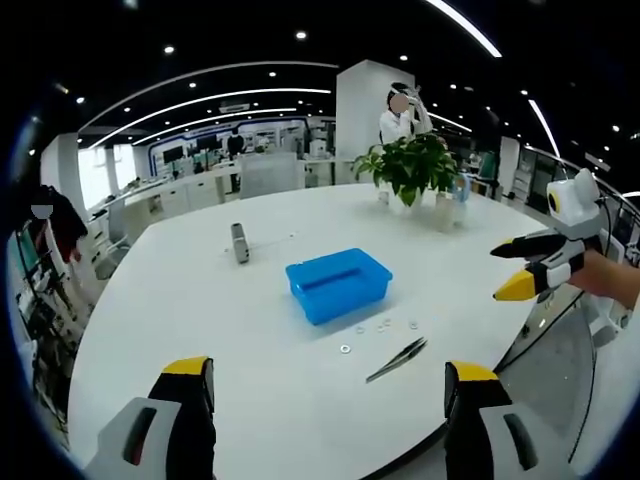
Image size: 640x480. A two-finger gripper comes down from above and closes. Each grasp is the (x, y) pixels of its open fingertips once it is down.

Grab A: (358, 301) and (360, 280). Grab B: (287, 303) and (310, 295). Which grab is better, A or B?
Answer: B

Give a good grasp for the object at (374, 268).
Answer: [[286, 298], [305, 290]]

